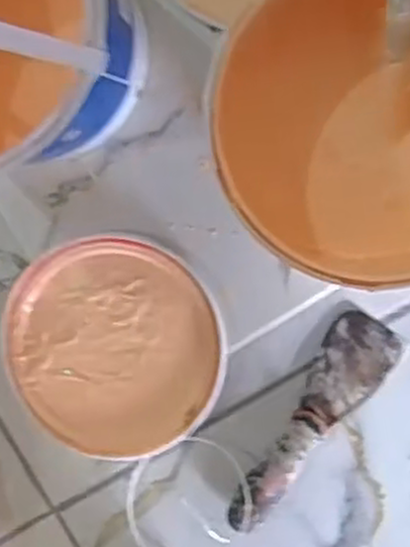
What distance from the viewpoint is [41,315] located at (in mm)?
622

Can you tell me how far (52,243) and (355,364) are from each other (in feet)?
0.847

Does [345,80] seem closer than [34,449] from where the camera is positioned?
Yes

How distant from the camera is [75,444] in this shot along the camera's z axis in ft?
2.096

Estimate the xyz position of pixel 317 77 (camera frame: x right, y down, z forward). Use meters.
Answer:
(0.070, -0.122, 0.461)

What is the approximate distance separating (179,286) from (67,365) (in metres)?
0.115

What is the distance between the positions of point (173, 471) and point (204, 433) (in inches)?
1.57

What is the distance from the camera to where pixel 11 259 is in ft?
2.074

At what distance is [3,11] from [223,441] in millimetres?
372

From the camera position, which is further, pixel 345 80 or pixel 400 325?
pixel 400 325

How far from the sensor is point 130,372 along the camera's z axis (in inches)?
24.45

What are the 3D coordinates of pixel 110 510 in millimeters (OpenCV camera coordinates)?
(-77, 194, 650)

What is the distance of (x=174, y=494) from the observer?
63.8cm

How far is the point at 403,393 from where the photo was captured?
0.604 meters

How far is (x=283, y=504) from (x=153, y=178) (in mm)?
281

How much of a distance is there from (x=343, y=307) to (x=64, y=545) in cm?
30.5

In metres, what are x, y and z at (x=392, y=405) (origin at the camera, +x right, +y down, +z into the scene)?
(0.150, 0.104, 0.606)

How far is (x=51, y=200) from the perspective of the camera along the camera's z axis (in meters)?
0.619

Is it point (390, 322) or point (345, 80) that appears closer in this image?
point (345, 80)

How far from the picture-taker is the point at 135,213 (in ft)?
1.993

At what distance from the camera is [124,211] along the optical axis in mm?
607
